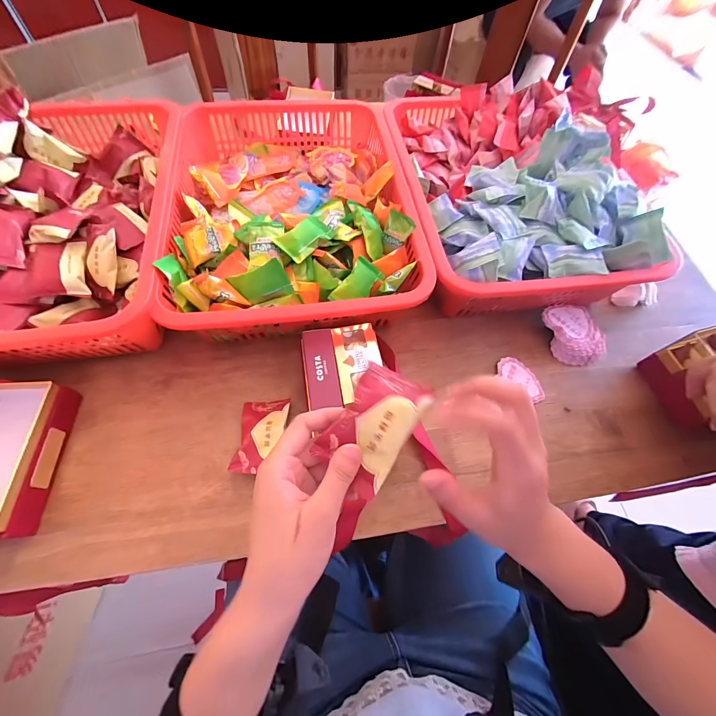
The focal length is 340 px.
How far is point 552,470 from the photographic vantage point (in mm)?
371

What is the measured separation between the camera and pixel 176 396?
1.263 feet

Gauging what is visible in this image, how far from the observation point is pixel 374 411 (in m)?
0.218

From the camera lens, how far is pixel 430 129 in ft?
1.759

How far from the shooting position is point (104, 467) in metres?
0.347

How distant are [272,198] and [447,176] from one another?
26.5cm

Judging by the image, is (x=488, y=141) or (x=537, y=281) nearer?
(x=537, y=281)

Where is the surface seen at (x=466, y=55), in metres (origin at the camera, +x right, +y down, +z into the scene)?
(0.543, -1.515, 1.689)

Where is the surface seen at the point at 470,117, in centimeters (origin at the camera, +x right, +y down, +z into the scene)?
(18.0, -38.3, 53.9)

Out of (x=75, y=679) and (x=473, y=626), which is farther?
(x=75, y=679)

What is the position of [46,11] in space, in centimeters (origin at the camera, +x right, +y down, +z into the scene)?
(-150.0, -166.8, 162.4)

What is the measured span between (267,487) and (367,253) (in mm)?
275

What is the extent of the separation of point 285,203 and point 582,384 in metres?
0.463

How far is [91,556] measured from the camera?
1.022 feet

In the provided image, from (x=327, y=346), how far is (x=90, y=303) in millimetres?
279

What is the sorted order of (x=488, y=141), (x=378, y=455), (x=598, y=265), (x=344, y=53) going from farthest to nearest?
(x=344, y=53), (x=488, y=141), (x=598, y=265), (x=378, y=455)

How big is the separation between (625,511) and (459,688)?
97.8cm

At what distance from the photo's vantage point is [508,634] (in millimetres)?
422

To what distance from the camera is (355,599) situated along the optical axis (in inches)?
19.18

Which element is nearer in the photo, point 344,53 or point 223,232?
point 223,232

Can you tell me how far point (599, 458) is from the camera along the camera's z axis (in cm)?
38.5

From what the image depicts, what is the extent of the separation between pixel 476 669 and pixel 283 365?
42.4 cm

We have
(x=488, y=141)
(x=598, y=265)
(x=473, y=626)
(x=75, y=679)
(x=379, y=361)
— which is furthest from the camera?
(x=75, y=679)
